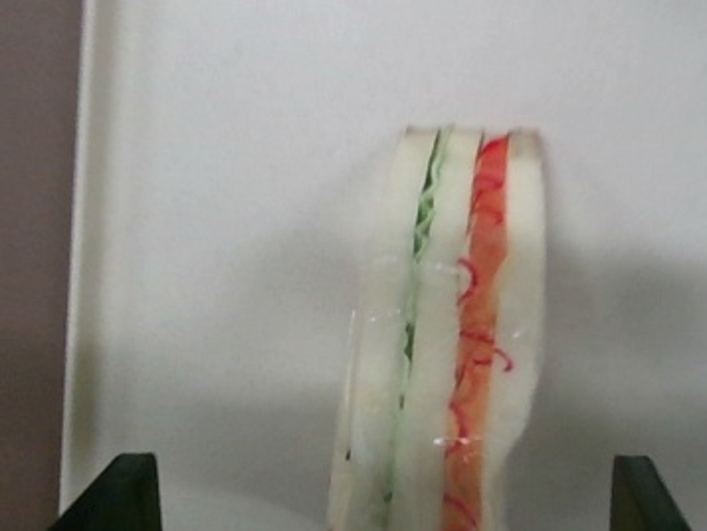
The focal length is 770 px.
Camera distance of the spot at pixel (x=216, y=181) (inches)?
10.8 in
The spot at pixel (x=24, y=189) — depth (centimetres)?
28.7 cm
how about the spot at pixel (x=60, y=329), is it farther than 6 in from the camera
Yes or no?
yes
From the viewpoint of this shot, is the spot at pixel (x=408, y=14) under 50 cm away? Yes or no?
yes
